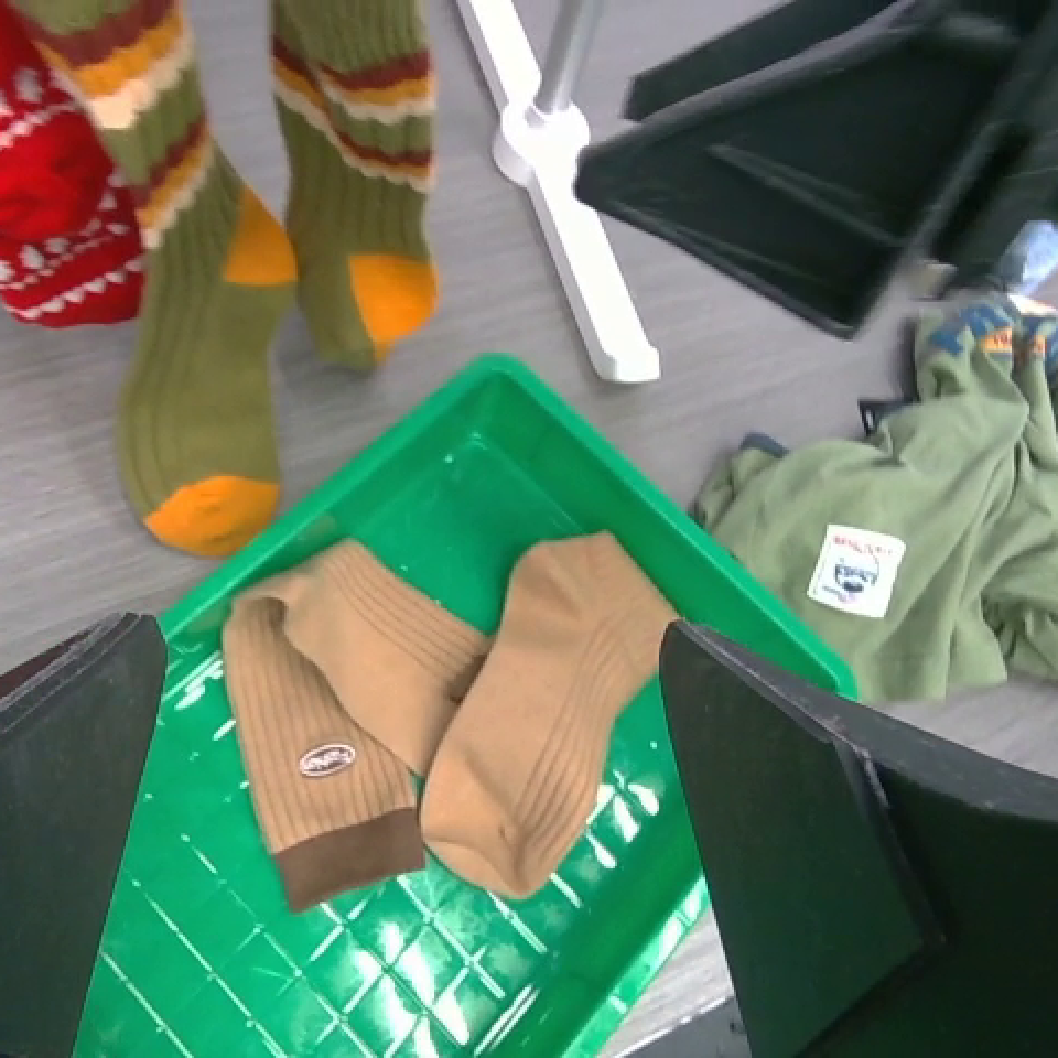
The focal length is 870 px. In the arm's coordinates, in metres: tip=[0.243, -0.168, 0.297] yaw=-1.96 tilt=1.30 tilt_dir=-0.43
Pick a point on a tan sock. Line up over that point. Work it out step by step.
Tan sock: at (514, 772)
Spot straight below the gripper: (331, 815)
Error right in the image ≈ 0.082 m
Error up in the image ≈ 0.019 m
Image right, in the arm's axes = (cos(yaw), sin(yaw)) = (cos(-1.96), sin(-1.96)) = (-0.379, -0.925)
Image up, in the arm's axes = (-sin(yaw), cos(yaw)) = (0.925, -0.379)
Move = error right · image right + error up · image up = 0.082 · (-0.379, -0.925) + 0.019 · (0.925, -0.379) = (-0.014, -0.083) m
Target = tip + move = (0.243, -0.168) + (-0.014, -0.083) = (0.229, -0.251) m
Length of the move = √((-0.014)² + (-0.083)²) = 0.084 m
Lined up to begin with (within 0.02 m)? 0.084 ≥ 0.02, so no
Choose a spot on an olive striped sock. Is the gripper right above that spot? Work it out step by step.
Olive striped sock: at (353, 78)
Spot straight below the gripper: (331, 815)
Error right in the image ≈ -0.014 m (measured in the arm's xy plane; from this camera angle, the point appears right of the landing spot)
Error up in the image ≈ 0.182 m
Image right, in the arm's axes = (cos(yaw), sin(yaw)) = (cos(-1.96), sin(-1.96)) = (-0.379, -0.925)
Image up, in the arm's axes = (-sin(yaw), cos(yaw)) = (0.925, -0.379)
Move = error right · image right + error up · image up = -0.014 · (-0.379, -0.925) + 0.182 · (0.925, -0.379) = (0.174, -0.056) m
Target = tip + move = (0.243, -0.168) + (0.174, -0.056) = (0.417, -0.224) m
Length of the move = √(0.174² + (-0.056)²) = 0.183 m
Lined up (within 0.02 m)? 0.183 ≥ 0.02, so no
